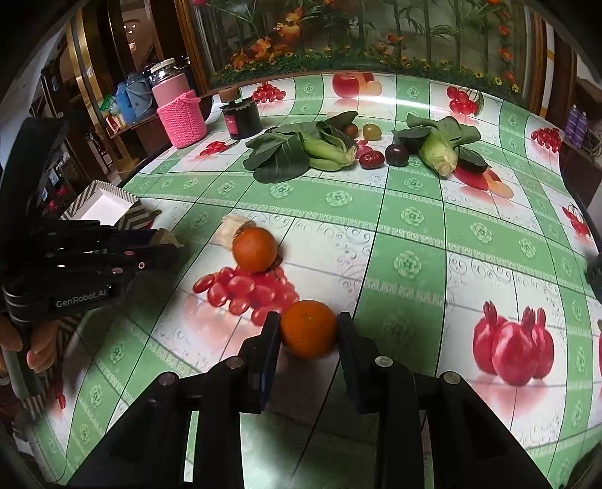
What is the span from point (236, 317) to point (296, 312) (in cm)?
5.6

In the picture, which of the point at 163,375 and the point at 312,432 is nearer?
the point at 163,375

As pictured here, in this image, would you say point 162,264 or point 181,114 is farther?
point 181,114

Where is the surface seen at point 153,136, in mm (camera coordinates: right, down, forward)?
(-1024, -817, 1129)

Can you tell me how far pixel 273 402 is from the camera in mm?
111

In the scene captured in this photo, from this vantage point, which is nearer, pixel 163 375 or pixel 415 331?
pixel 163 375

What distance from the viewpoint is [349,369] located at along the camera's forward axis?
0.083 m

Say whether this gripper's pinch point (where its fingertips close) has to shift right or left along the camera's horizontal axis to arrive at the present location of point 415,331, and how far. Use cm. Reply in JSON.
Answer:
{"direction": "right", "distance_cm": 6.5}

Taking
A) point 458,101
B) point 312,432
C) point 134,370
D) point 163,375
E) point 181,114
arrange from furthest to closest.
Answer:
1. point 181,114
2. point 458,101
3. point 134,370
4. point 312,432
5. point 163,375

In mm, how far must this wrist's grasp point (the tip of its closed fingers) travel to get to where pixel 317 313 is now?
23

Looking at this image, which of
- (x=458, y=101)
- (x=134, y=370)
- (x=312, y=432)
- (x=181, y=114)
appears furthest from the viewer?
(x=181, y=114)

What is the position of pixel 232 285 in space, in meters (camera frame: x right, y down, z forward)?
(-0.054, 0.019, 0.162)

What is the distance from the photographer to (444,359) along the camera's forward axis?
0.111 meters

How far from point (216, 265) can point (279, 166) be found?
127 millimetres

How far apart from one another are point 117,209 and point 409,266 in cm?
37.3

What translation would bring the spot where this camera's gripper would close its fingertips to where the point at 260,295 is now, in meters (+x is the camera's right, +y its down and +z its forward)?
(-0.033, -0.012, 0.025)

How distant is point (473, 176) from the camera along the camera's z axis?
213 millimetres

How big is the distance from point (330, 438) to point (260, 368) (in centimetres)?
6.5

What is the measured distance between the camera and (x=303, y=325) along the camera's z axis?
0.346 feet

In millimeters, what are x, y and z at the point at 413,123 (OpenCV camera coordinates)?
(136, -173, 237)

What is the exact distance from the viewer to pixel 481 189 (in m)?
0.198

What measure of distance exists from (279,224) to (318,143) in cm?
10.1

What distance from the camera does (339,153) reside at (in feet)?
0.702

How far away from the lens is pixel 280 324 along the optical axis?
0.113 meters

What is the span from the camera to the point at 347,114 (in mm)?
251

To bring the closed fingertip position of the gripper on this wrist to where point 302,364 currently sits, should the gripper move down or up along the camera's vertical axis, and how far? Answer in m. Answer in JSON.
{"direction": "down", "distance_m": 0.024}

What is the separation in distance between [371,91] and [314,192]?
0.278m
